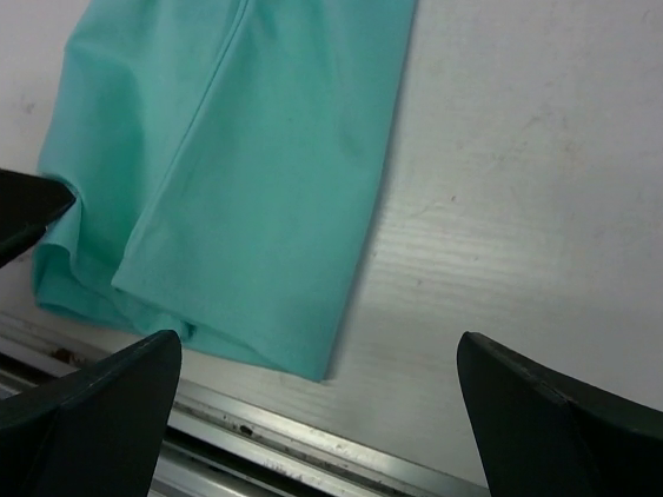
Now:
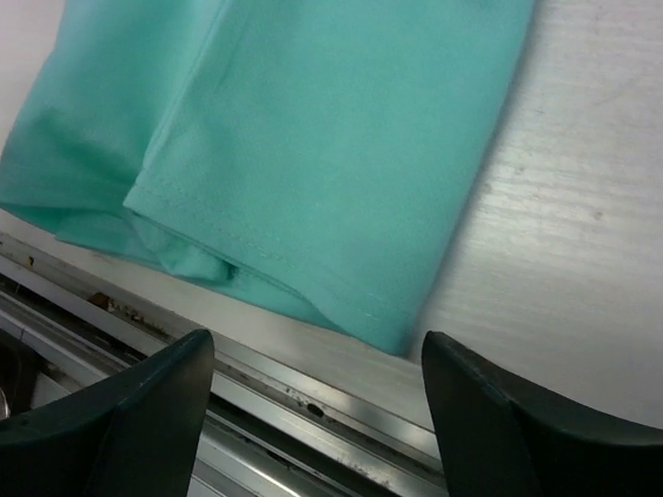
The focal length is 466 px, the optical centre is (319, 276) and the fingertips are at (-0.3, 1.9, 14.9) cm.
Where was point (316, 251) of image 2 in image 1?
[255, 312]
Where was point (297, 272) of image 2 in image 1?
[241, 328]
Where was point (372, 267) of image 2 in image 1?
[295, 322]
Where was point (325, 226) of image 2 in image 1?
[261, 295]
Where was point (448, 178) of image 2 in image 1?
[341, 262]
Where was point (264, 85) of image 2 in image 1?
[214, 196]
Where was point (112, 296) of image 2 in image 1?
[75, 350]
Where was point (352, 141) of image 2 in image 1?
[278, 236]
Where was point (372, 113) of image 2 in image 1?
[290, 217]
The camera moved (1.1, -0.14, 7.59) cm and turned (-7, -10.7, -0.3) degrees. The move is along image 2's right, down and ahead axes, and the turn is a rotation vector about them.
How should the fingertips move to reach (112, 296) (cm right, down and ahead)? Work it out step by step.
In image 1: (75, 350)
Lens distortion: small
With the camera's turn undone = (75, 350) rotated by (7, 10.7, 0.3) degrees = (179, 288)
Disparity in x = 179 − 112 = 67 px
Pixels from centre = 179 − 319 = -140 px
Depth = (focal length × move right − pixels from centre × move ahead) ÷ disparity = (466 × 1.1 − (-140) × 7.59) ÷ 67 = (512.6 − (-1062.6)) ÷ 67 = 1575.2 ÷ 67 = 23.5 cm
Right of the camera = (x − centre x) × depth ÷ focal length = (112 − 319) × 23.5 ÷ 466 = -10.4 cm
Down from the camera = (y − centre y) × depth ÷ focal length = (296 − 276) × 23.5 ÷ 466 = 1.0 cm
Offset = (right, down, depth) − fingertips = (-10.4, 1.0, 23.5) − (-0.3, 1.9, 14.9) = (-10.1, -0.9, 8.6) cm
Is that point where the fingertips would close? no
